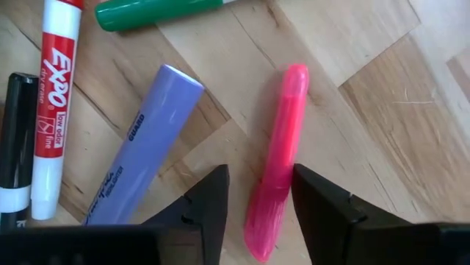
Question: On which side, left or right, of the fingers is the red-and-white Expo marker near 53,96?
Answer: Left

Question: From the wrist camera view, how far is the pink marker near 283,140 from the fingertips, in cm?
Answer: Approx. 2.0 centimetres

